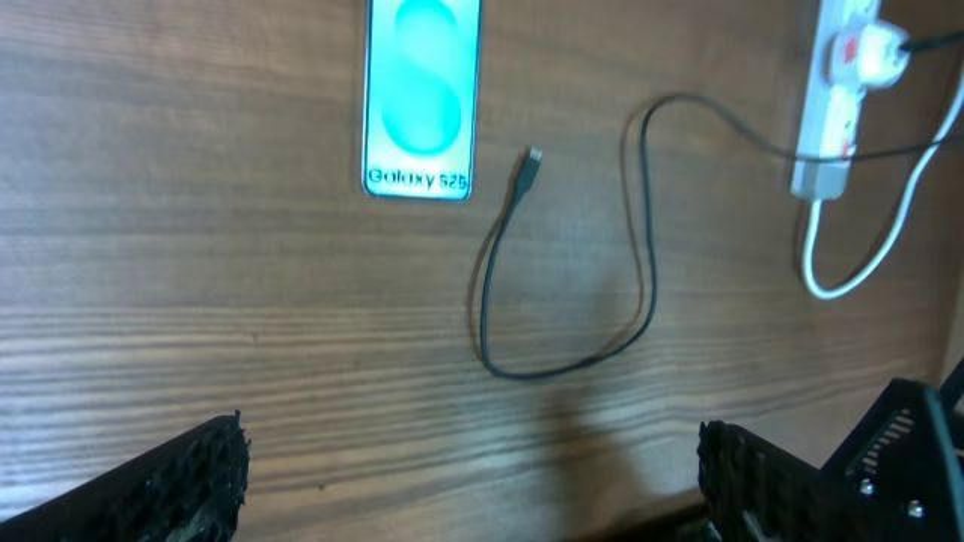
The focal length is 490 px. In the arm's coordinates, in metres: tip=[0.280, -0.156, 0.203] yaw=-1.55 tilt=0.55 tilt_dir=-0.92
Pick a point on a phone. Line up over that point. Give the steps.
Phone: pixel (424, 30)
Spot straight below the gripper: (316, 277)
Gap right in the picture ≈ 0.065 m
Gap up in the picture ≈ 0.148 m
Picture right, in the arm's axes = (cos(yaw), sin(yaw)) = (cos(-1.55), sin(-1.55)) = (0.021, -1.000)
Picture up, in the arm's axes = (-sin(yaw), cos(yaw)) = (1.000, 0.021)
Move = gap right * picture right + gap up * picture up = 0.065 * (0.021, -1.000) + 0.148 * (1.000, 0.021) = (0.149, -0.062) m
New position = tip + move = (0.280, -0.156) + (0.149, -0.062) = (0.429, -0.218) m
Length of the move = sqrt(0.149^2 + (-0.062)^2) = 0.161 m
Lined up before the move (within 0.02 m)? 0.161 >= 0.02, so no
